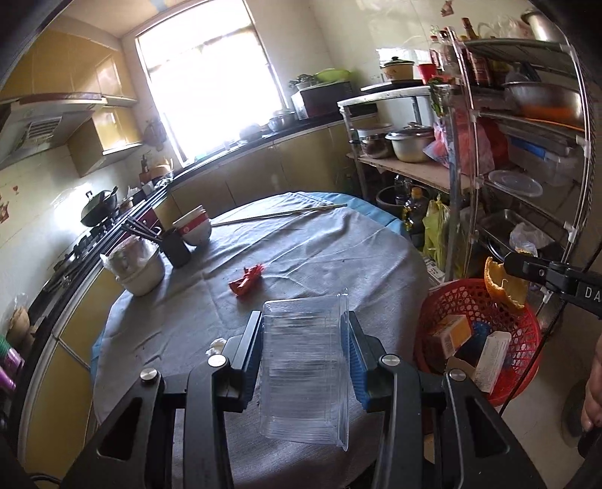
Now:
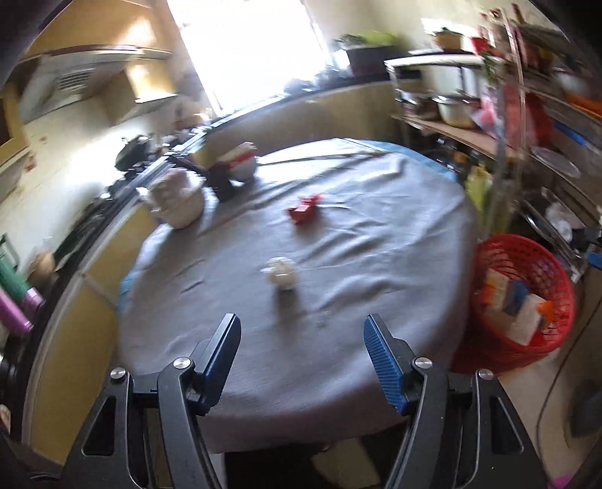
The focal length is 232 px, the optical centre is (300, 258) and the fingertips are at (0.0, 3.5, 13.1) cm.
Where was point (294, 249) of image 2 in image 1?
[237, 325]
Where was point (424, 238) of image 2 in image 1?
[362, 308]
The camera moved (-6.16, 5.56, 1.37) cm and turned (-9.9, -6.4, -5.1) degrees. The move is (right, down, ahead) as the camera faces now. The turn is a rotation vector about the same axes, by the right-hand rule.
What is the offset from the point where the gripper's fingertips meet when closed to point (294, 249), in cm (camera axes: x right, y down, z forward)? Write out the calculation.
Match in image 1: (237, 325)
Lens distortion: too large to triangulate
Estimated depth ≈ 38.7 cm
Right of the camera = (x - centre x) × depth / focal length = (294 - 300) × 38.7 / 232 = -1.0 cm
Down from the camera = (y - centre y) × depth / focal length = (249 - 258) × 38.7 / 232 = -1.5 cm
From the fingertips = (right, down, depth) - fingertips = (-1.0, -1.5, 38.7) - (0.0, 3.5, 13.1) = (-1.0, -5.0, 25.6) cm
Is that point where the fingertips would close? no
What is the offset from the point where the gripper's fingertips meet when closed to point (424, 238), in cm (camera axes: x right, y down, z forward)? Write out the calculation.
Match in image 1: (362, 308)
Lens distortion: too large to triangulate
Estimated depth ≈ 30.7 cm
Right of the camera ≈ 18.3 cm
Down from the camera ≈ -2.9 cm
From the fingertips = (right, down, depth) - fingertips = (18.3, -2.9, 30.7) - (0.0, 3.5, 13.1) = (18.3, -6.4, 17.6) cm
Is that point where the fingertips would close? no
